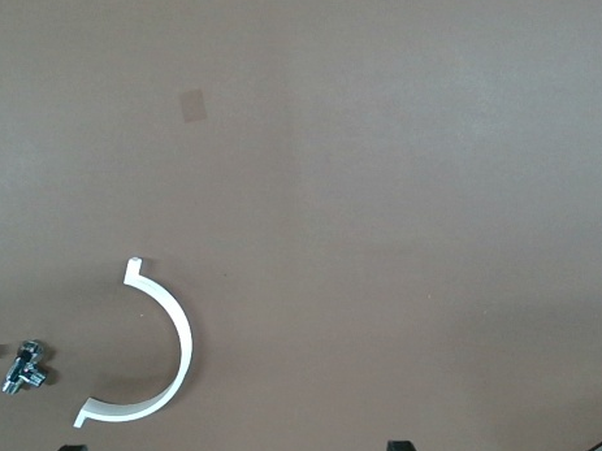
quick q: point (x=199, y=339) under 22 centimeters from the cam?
no
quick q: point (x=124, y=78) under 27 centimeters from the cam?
no
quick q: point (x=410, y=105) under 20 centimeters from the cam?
no
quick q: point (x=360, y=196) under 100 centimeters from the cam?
yes
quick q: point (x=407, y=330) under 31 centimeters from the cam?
no
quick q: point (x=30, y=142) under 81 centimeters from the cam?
yes
